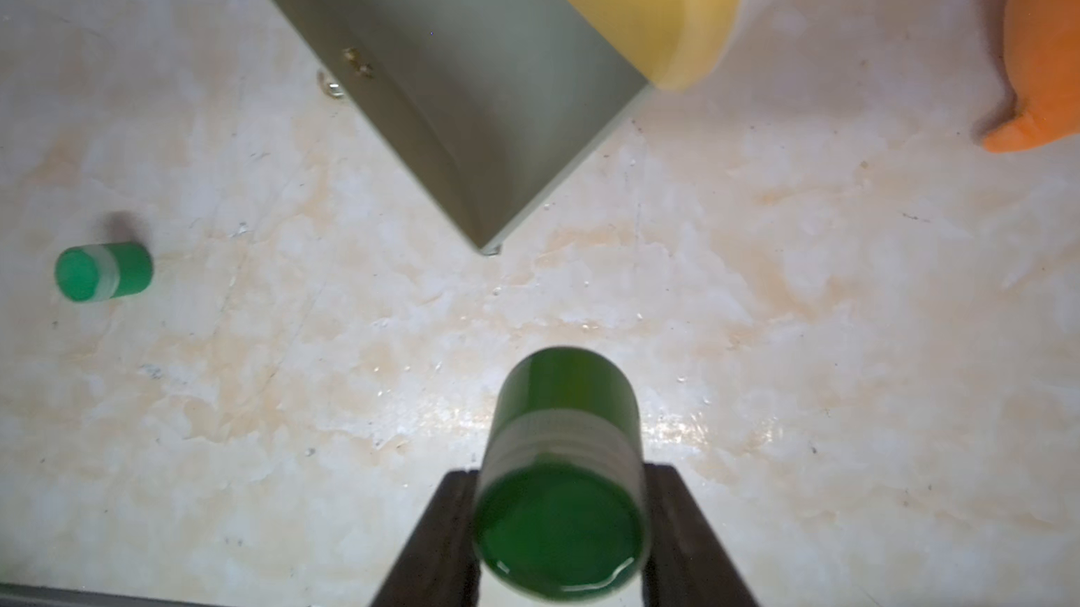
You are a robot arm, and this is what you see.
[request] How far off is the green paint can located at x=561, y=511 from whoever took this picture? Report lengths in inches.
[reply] Measured from the camera, the green paint can located at x=561, y=511 is 3.1 inches away.
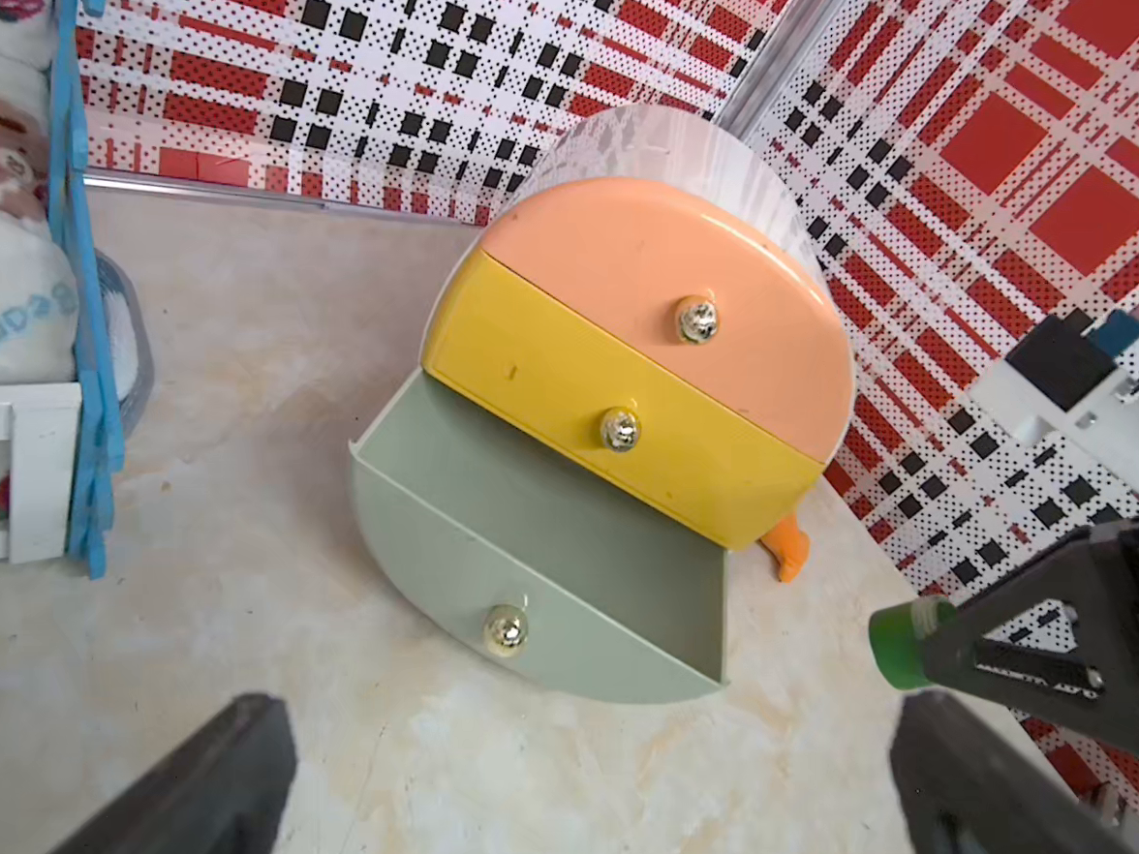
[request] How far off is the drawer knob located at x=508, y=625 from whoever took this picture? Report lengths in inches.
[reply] Measured from the camera, the drawer knob located at x=508, y=625 is 12.7 inches away.
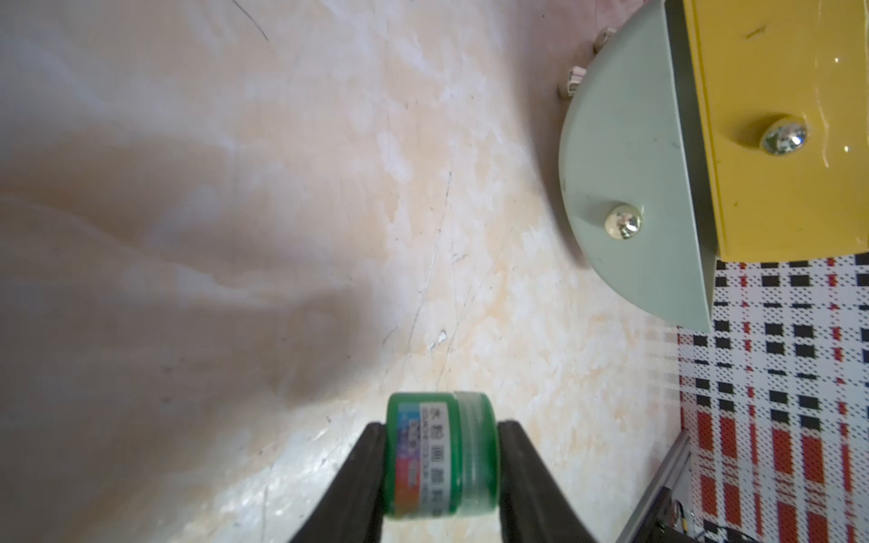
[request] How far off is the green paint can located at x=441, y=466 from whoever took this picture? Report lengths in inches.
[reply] Measured from the camera, the green paint can located at x=441, y=466 is 3.0 inches away.
